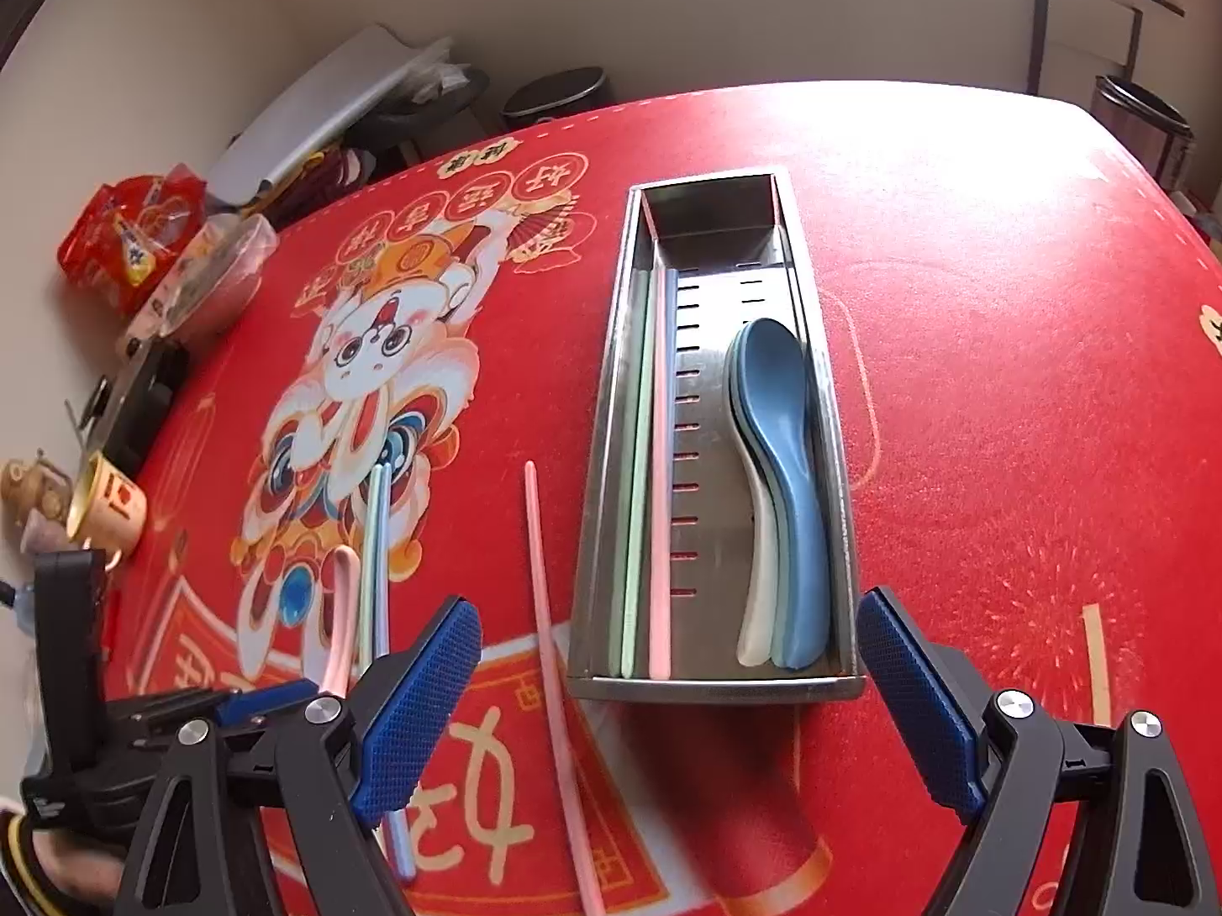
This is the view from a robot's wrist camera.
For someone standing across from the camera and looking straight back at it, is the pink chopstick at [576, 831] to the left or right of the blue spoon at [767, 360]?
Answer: Right.
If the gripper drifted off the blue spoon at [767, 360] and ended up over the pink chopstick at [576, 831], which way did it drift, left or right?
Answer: Left.
